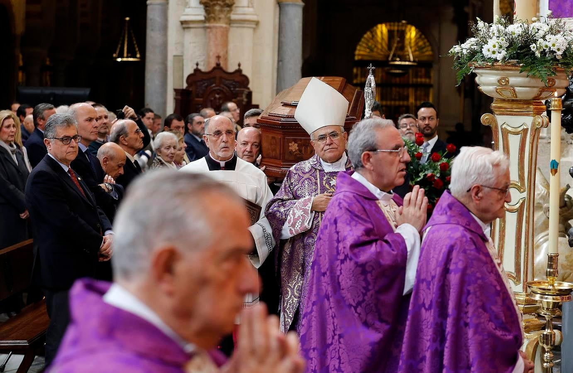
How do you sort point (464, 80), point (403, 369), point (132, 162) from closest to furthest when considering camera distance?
point (403, 369), point (132, 162), point (464, 80)

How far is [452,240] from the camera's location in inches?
112

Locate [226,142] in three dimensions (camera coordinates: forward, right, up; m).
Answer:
(5.10, -0.38, 0.28)

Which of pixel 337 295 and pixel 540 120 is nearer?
pixel 337 295

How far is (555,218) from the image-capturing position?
357cm

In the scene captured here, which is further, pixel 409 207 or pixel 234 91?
pixel 234 91

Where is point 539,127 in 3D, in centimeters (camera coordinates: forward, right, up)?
(427, 134, 32)

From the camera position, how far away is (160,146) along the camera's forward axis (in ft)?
21.7

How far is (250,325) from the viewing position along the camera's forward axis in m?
1.43

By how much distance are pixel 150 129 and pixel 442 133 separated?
12406 mm

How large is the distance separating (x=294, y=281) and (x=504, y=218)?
122 centimetres

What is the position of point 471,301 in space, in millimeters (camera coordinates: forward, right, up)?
(2789, 640, -401)

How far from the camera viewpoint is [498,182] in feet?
9.41

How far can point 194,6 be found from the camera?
12305mm

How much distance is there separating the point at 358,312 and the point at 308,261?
1373 mm

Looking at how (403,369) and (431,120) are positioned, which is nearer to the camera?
(403,369)

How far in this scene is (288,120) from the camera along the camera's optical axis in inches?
210

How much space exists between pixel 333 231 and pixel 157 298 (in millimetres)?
1932

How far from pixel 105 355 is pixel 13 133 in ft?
20.4

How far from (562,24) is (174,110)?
7.66 metres

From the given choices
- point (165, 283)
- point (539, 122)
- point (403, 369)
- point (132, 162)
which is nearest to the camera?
point (165, 283)

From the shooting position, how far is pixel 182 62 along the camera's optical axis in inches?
493

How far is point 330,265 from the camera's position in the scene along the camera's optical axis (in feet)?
10.7
